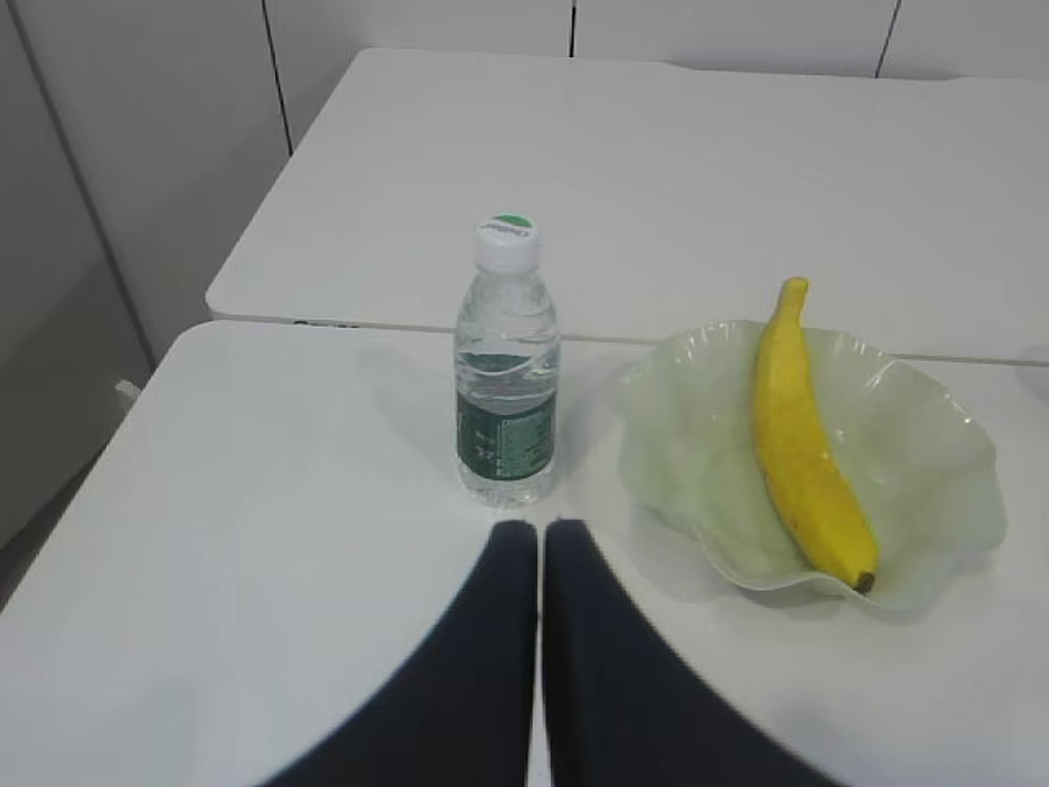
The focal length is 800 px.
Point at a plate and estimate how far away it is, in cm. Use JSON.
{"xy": [958, 492], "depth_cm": 44.3}
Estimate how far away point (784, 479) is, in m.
0.46
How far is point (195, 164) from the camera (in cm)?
120.1
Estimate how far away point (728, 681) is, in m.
0.40
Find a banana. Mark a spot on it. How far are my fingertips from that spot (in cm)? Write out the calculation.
Where the fingertips would meet: at (541, 578), depth ≈ 12.0 cm
Banana: at (803, 443), depth ≈ 47.7 cm
Forward = object depth − fingertip depth = 47.7 − 12.0 = 35.7 cm
Right of the fingertips ≈ 16.2 cm
Down from the fingertips ≈ 1.4 cm
Straight-line distance = √(forward² + right² + down²) = √(35.7² + 16.2² + 1.4²) = 39.2 cm
